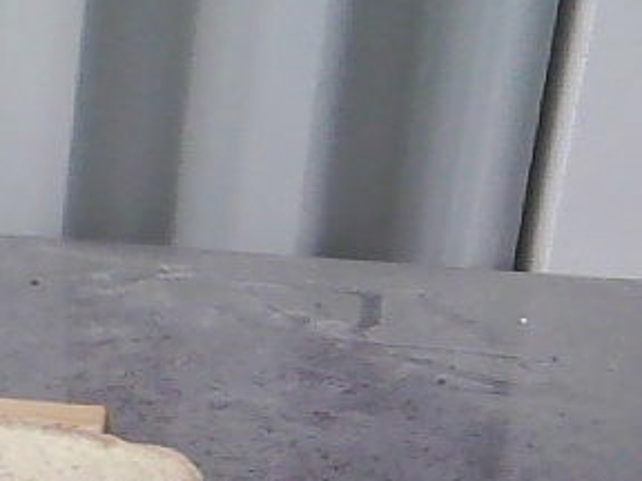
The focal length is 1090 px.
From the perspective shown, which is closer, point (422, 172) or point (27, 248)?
point (27, 248)

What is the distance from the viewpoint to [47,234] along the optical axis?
780 mm

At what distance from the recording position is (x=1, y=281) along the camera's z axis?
2.092 ft

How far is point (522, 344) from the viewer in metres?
0.63

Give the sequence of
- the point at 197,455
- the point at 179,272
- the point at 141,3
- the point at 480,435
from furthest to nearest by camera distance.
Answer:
1. the point at 141,3
2. the point at 179,272
3. the point at 480,435
4. the point at 197,455

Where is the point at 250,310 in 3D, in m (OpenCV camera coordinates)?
(-0.041, 0.041, 0.637)

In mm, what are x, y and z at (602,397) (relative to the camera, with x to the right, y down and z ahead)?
(137, 78, 553)

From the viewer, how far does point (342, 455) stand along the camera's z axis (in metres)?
0.45

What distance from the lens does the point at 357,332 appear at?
615 millimetres

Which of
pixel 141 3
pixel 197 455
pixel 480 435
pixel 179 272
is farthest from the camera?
pixel 141 3

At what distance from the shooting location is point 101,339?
554 millimetres

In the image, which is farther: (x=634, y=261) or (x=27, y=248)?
(x=634, y=261)

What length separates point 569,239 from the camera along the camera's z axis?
79.3cm

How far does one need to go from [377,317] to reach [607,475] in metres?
0.21

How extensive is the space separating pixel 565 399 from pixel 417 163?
28.9cm

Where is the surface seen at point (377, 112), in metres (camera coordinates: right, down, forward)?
(0.039, -0.089, 0.786)

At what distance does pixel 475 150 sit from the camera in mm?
791

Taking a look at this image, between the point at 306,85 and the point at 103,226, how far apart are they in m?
0.18

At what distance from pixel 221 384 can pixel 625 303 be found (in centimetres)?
33.1

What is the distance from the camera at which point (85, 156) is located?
0.77 meters

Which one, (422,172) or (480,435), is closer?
(480,435)

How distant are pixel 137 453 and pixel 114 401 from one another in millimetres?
133

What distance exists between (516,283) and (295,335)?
0.22 metres
